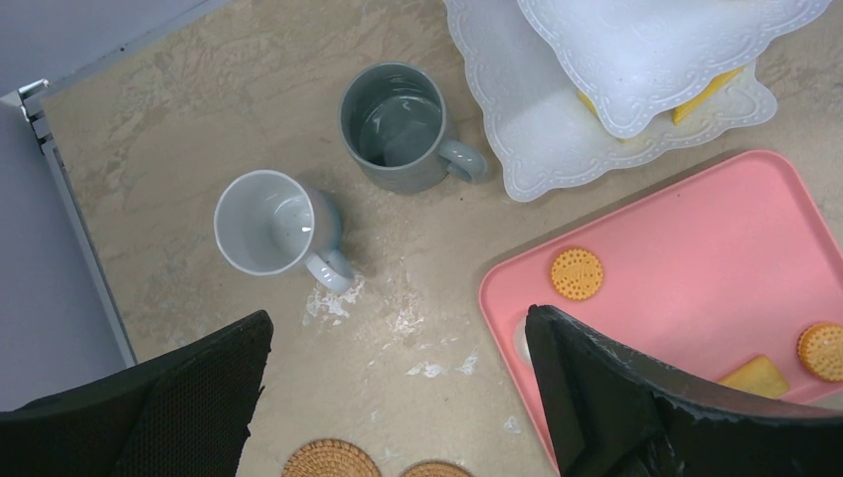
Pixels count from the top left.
Which way the white mug located at (276,218) moves to reach the grey mug located at (405,148), left or right in the image: right.
To place the white mug located at (276,218) at the pink rectangular tray located at (718,252), the robot would have to move it horizontally to the right in the image.
Toward the grey mug located at (405,148), the pink rectangular tray located at (718,252) must move in the image in this vertical direction: up.
